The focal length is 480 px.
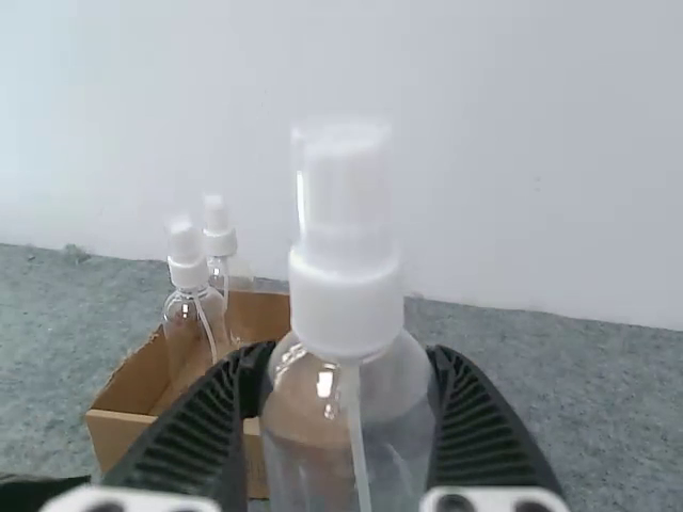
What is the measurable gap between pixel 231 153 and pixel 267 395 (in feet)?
1.390

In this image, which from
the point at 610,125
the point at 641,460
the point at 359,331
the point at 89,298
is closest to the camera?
the point at 359,331

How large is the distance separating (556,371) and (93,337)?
1.316 feet

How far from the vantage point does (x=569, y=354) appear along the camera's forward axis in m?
0.417

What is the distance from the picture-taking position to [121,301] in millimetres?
489

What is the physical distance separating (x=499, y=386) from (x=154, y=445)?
1.113 feet

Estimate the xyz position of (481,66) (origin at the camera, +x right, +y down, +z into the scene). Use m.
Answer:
(0.111, -0.162, 0.410)

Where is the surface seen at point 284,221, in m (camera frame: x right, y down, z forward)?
(-0.073, -0.038, 0.518)

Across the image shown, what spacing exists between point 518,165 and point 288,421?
0.391m

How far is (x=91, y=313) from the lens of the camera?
468 millimetres

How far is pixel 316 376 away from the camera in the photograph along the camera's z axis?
0.101 m

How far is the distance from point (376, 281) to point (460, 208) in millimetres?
395

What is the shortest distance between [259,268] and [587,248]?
13.36 inches

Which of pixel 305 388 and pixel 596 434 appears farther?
pixel 596 434

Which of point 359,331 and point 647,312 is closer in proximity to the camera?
point 359,331

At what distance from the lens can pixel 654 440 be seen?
0.331 metres

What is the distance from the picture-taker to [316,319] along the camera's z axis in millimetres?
93

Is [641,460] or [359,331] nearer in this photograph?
[359,331]

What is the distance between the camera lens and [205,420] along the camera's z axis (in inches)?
3.72

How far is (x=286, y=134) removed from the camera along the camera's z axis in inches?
18.71

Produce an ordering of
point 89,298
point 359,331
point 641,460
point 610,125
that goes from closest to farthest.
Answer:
1. point 359,331
2. point 641,460
3. point 610,125
4. point 89,298

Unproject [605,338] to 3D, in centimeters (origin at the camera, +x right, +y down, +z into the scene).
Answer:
(23.1, 7.4, 43.9)

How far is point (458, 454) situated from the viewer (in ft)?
0.284
